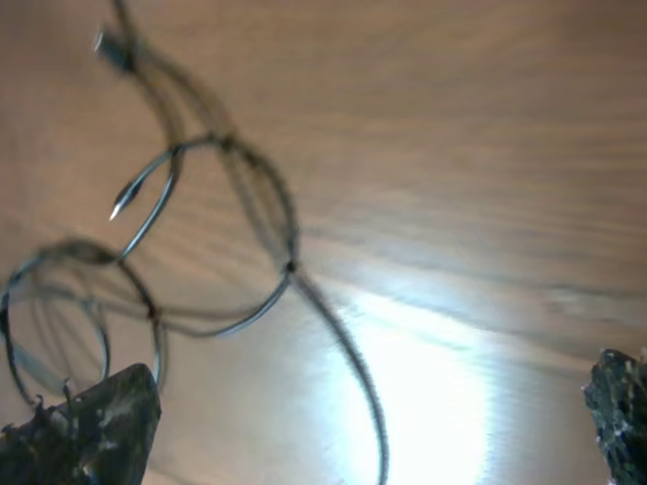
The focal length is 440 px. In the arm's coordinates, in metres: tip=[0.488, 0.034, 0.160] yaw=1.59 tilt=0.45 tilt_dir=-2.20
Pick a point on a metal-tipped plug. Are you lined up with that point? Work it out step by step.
Metal-tipped plug: pixel (130, 190)
Where the gripper would land: (468, 258)
Offset right in the picture ≈ -0.259 m
Offset up in the picture ≈ 0.032 m
Picture right, in the arm's axes = (cos(yaw), sin(yaw)) = (cos(1.59), sin(1.59)) = (-0.019, 1.000)
Picture up, in the arm's axes = (-sin(yaw), cos(yaw)) = (-1.000, -0.019)
Move = offset right × picture right + offset up × picture up = -0.259 × (-0.019, 1.000) + 0.032 × (-1.000, -0.019) = (-0.027, -0.260) m
Goal = tip + move = (0.488, 0.034) + (-0.027, -0.260) = (0.461, -0.226) m
Length of the move = √((-0.027)² + (-0.260)²) = 0.261 m
Lined up (within 0.02 m)? 0.261 ≥ 0.02, so no
